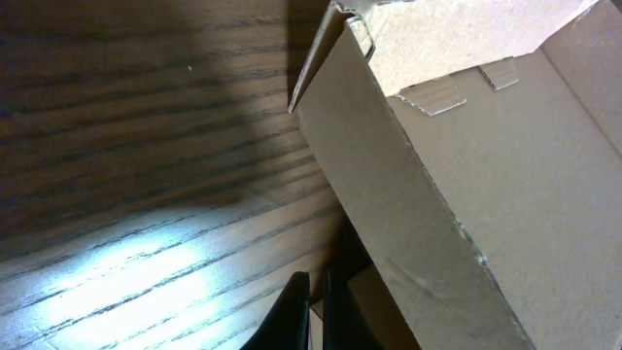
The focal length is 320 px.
Q: Which is more close to camera, the point at (429, 195) or the point at (355, 235)?
A: the point at (429, 195)
Q: From the camera's point of view, which is nearer: the point at (281, 333) or the point at (476, 214)?
A: the point at (281, 333)
Q: Let me know the depth of the point at (108, 177). In millimeters, please.
A: 76 mm
Q: So which is further, the point at (61, 225) or the point at (483, 110)?
A: the point at (483, 110)
Q: Please determine how far apart the point at (108, 177) and the point at (61, 225) are. In millimeters, please.
A: 15 mm
